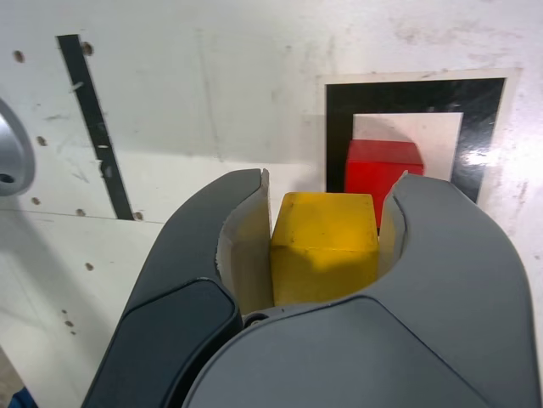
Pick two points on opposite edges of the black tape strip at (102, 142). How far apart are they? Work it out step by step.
Actual size ≈ 14.9 cm
Edges: (67, 35), (127, 219)
Apparent size = sqrt((127 - 67)^2 + (219 - 35)^2) = 194 px
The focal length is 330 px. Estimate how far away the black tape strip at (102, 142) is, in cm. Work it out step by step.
Distance = focal length * actual size / apparent size = 330 * 14.9 / 194 = 25.3 cm
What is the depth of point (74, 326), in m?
0.41
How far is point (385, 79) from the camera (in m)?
0.19
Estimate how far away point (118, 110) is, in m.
0.25
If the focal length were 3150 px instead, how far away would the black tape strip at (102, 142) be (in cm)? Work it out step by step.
Distance = focal length * actual size / apparent size = 3150 * 14.9 / 194 = 241.9 cm
